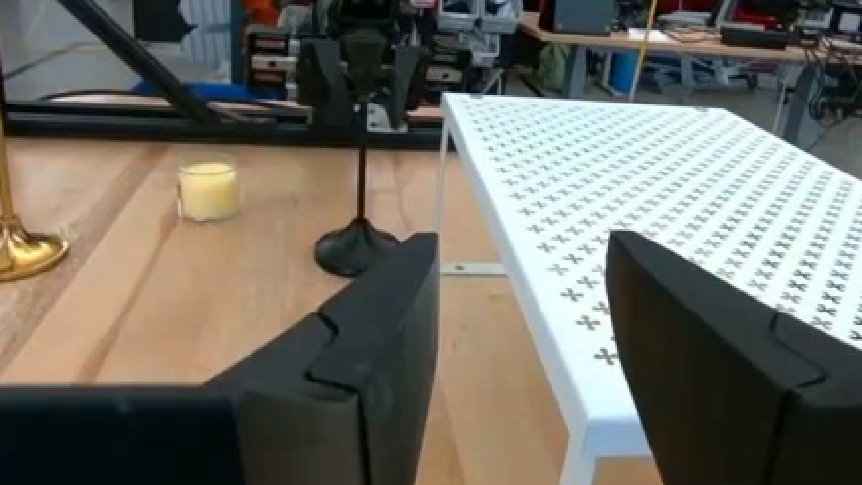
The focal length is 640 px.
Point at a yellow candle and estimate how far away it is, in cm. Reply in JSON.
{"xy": [210, 176], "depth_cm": 52.8}
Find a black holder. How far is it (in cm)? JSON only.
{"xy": [354, 245], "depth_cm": 48.5}
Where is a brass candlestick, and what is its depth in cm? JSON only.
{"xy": [12, 253], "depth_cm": 43.3}
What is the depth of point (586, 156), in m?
0.349
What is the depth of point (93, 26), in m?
0.646
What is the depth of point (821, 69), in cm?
295.4
